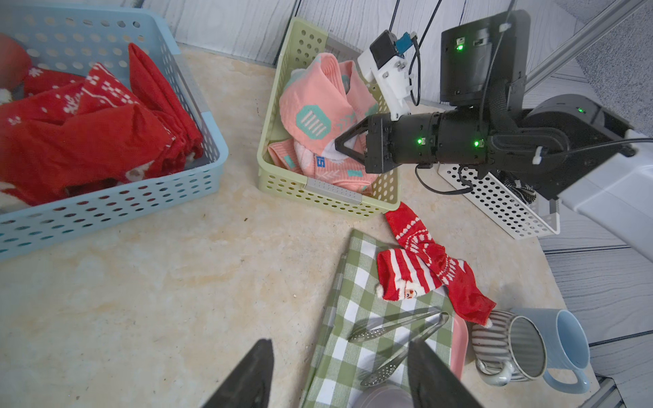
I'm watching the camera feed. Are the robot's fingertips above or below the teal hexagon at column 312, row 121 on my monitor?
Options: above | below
below
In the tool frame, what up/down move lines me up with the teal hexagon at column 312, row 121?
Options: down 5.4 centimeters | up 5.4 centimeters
up 5.4 centimeters
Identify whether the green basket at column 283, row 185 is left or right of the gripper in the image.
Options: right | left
left
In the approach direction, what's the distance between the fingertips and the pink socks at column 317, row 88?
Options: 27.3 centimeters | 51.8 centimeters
27.3 centimeters
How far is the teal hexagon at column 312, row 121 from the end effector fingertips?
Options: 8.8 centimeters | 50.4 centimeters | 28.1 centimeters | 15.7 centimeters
28.1 centimeters
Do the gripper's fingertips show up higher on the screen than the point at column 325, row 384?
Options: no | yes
yes
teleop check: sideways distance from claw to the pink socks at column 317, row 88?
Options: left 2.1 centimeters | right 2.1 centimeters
left 2.1 centimeters
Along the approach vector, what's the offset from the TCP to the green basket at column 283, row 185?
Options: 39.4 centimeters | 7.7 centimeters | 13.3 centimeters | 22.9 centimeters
22.9 centimeters
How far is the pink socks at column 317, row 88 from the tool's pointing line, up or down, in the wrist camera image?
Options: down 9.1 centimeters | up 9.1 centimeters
up 9.1 centimeters
